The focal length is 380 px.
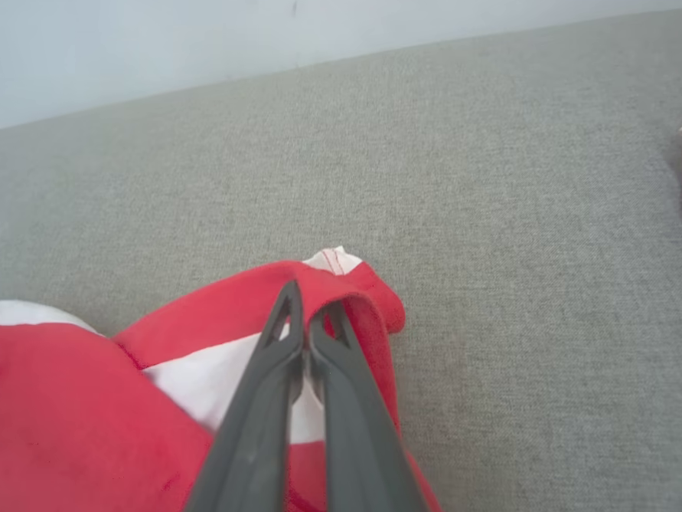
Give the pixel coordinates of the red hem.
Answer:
(357, 282)

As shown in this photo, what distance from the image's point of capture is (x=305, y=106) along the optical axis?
12.37 inches

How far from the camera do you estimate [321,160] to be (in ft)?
0.864

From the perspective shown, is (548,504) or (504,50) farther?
(504,50)

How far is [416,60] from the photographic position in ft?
1.095

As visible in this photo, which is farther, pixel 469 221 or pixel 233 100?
pixel 233 100

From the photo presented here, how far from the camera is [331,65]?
14.25 inches

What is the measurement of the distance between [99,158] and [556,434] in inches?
15.26

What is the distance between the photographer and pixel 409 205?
0.736 ft

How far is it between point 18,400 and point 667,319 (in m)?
0.295

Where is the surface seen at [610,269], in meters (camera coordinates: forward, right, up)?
(0.182, 0.127, -0.006)

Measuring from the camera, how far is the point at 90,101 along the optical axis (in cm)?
57.9

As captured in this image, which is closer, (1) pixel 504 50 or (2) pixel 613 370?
(2) pixel 613 370

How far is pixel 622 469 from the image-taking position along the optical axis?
14.0 cm

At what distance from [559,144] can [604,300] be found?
0.104 meters

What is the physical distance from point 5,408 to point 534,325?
246 millimetres

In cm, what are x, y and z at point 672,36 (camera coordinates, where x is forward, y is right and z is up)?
(29.4, 25.0, 16.6)

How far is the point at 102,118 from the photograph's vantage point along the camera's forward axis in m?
0.388
